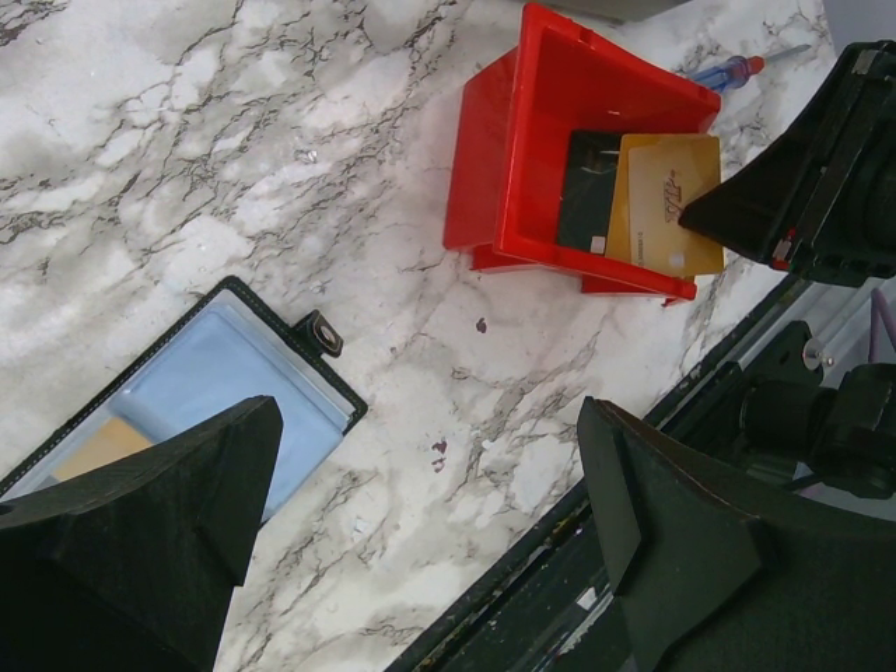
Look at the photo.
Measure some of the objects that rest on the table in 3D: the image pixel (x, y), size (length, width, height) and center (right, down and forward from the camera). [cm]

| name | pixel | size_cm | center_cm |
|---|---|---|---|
| red plastic bin | [520, 114] | [14.3, 12.1, 8.1] | [7.5, -9.1, 32.3] |

